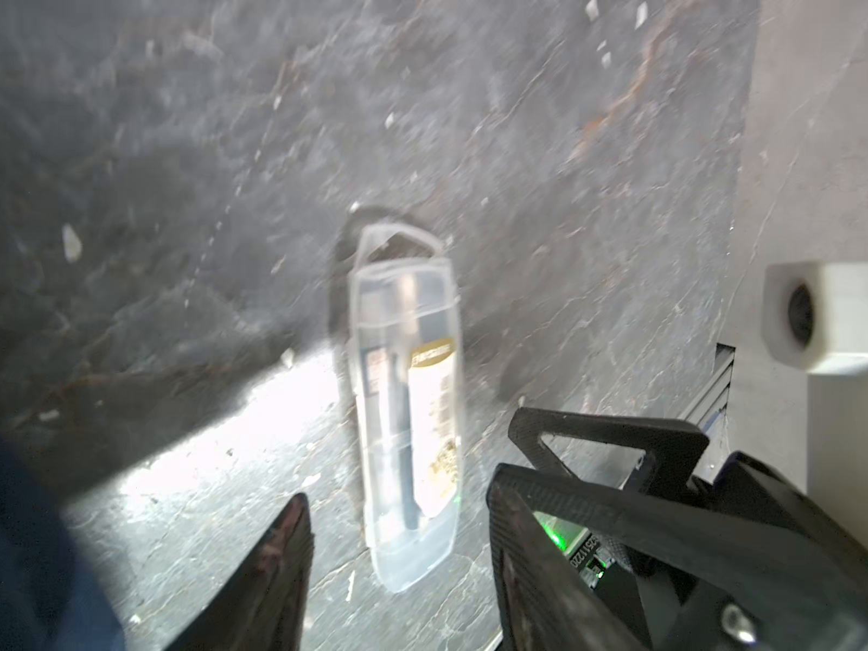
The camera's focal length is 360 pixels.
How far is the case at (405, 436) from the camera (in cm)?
15.5
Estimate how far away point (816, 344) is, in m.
0.11
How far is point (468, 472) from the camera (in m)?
0.19
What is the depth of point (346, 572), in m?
0.16
